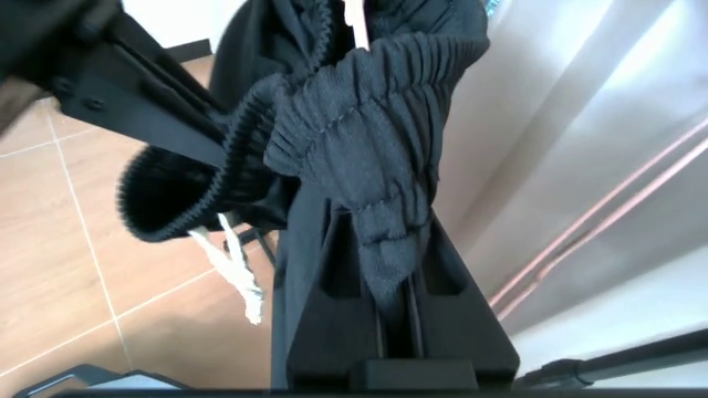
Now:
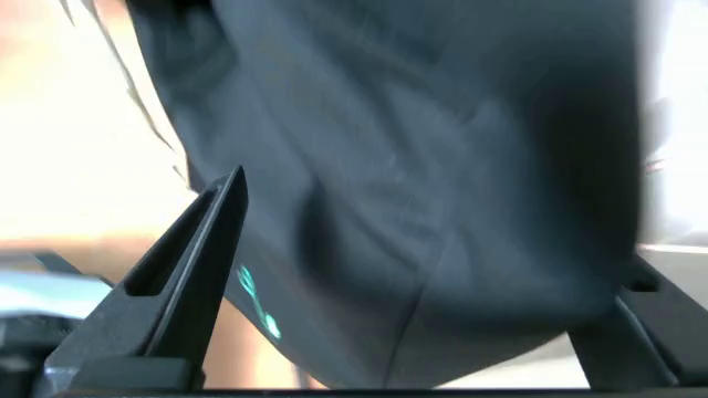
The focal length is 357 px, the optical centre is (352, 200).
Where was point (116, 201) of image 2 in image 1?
[129, 295]
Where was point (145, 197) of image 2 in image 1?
[154, 281]
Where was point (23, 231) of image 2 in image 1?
[54, 354]
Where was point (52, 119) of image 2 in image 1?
[43, 240]
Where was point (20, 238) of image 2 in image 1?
[53, 361]
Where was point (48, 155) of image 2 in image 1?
[51, 275]
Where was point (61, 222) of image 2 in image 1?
[85, 333]
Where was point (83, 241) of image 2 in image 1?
[112, 343]
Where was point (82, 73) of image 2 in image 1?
[55, 186]
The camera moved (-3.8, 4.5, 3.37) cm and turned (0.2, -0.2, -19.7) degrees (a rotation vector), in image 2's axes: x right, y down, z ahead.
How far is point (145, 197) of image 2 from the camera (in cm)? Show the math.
Same point in image 1: (154, 281)
Lens distortion: small
Corrected for the turn = (154, 281) rotated by (-0.2, 0.2, 19.7) degrees = (140, 211)
Disparity in y = 211 - 197 = 14 px
Pixels from centre = 211 - 200 = 11 px
Depth = (focal length * move down - pixels from centre * move ahead) / disparity = (357 * 4.5 - 11 * 3.37) / 14 = (1606.5 - 37.07) / 14 = 1569.43 / 14 = 112.1 cm
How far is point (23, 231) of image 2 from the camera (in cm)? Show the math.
Same point in image 1: (54, 354)
Lens distortion: too large to triangulate
Depth ≈ 96.6 cm
